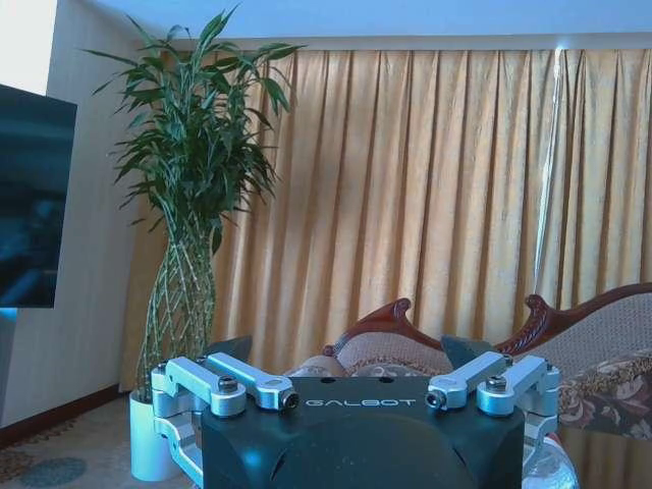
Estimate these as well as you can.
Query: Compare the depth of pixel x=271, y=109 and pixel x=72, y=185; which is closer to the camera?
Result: pixel x=72, y=185
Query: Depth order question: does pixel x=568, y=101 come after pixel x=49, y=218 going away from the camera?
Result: yep
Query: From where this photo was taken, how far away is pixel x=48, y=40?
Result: 196 centimetres
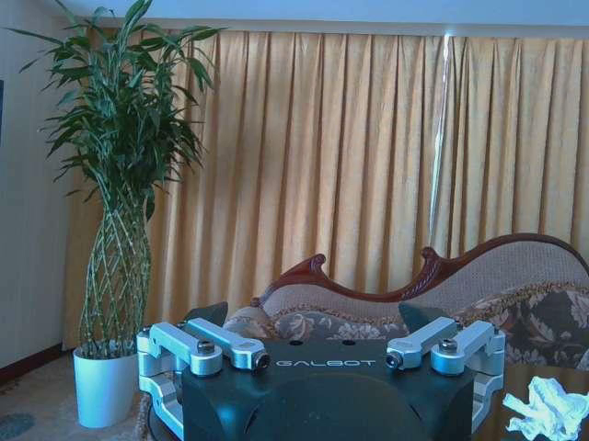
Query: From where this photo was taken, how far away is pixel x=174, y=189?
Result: 251 centimetres
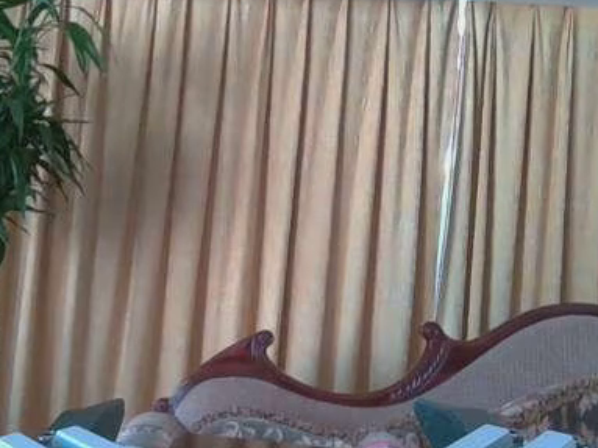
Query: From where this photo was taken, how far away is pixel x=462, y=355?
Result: 210 centimetres
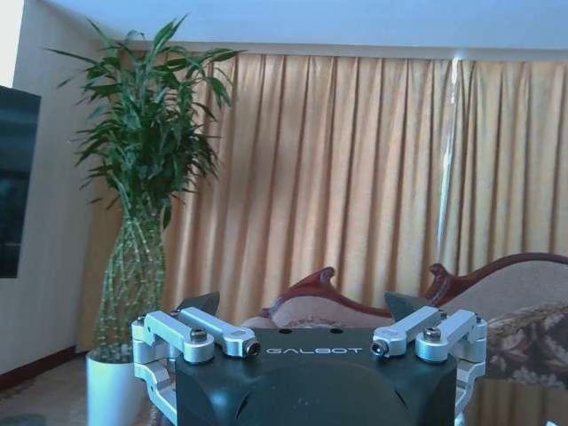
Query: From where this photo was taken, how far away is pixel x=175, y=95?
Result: 205 centimetres
